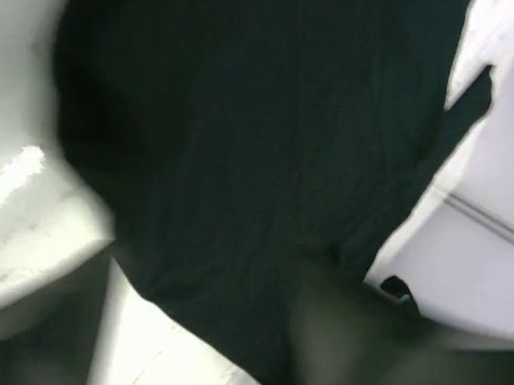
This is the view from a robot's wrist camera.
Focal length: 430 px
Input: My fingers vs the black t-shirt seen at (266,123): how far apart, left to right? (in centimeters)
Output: 3.9 cm right.
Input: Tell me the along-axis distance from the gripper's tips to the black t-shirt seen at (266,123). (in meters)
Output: 0.118 m.
